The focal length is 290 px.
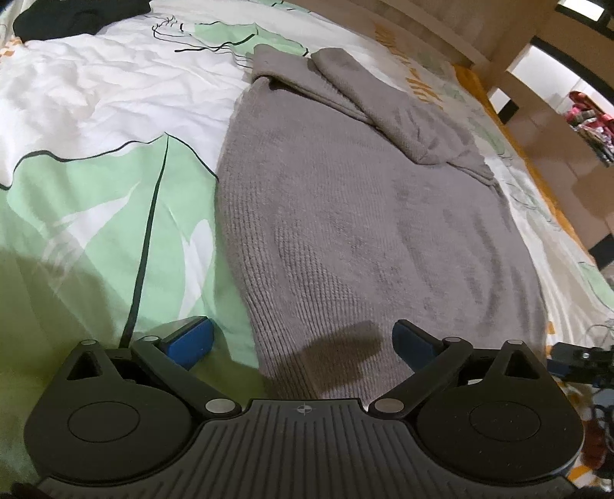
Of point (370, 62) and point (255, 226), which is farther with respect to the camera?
point (370, 62)

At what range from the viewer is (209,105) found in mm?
224

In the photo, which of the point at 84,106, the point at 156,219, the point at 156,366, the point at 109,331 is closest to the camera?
the point at 156,366

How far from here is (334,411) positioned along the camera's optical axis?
5.9cm

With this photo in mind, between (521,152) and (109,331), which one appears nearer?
(109,331)

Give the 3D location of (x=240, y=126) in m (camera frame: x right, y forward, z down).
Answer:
(-0.048, 0.202, -0.101)

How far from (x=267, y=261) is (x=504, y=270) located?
259 mm

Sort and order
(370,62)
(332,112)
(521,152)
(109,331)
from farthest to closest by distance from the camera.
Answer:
(521,152) > (370,62) > (332,112) > (109,331)

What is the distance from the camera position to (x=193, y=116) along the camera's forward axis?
0.205 meters

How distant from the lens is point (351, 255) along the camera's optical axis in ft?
0.567

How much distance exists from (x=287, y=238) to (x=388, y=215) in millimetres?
95

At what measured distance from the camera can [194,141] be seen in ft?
0.610

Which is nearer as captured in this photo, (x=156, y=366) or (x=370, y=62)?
(x=156, y=366)

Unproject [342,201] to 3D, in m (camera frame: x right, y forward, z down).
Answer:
(0.028, 0.199, -0.039)

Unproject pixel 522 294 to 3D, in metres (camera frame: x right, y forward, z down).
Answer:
(0.245, 0.246, 0.042)

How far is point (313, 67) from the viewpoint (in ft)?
1.062

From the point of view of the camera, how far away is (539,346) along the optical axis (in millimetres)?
218

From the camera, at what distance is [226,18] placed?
16.83 inches

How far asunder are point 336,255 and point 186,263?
85 millimetres

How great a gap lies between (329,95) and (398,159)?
0.114m

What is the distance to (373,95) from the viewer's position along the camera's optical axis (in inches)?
12.69

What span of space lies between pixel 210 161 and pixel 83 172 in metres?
0.089

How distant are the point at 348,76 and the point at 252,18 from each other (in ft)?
1.220
